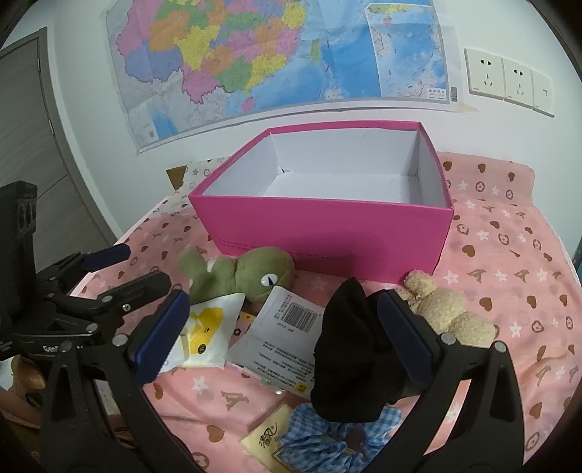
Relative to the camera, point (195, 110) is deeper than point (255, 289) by 0.269 meters.
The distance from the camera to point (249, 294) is 0.214 meters.
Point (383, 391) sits 0.097 meters from the camera.
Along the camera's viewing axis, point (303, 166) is 0.445 meters out.
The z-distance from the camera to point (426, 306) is 0.159 meters.
